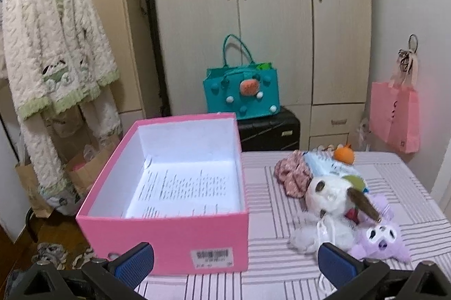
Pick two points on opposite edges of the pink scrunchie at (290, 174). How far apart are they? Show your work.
Real size ≈ 5.9 cm
Edge pixels: (281, 185), (309, 168)
Size in pixels = √((309 - 281)² + (185 - 168)²) = 33 px
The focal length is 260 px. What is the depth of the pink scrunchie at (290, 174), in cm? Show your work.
Depth = focal length · real size / size in pixels = 260 · 5.9 / 33 = 46.5 cm
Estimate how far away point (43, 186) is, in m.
0.817
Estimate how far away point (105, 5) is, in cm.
89.2
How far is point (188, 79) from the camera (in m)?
1.096
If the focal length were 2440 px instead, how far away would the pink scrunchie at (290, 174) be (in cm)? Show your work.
Depth = focal length · real size / size in pixels = 2440 · 5.9 / 33 = 436.2 cm
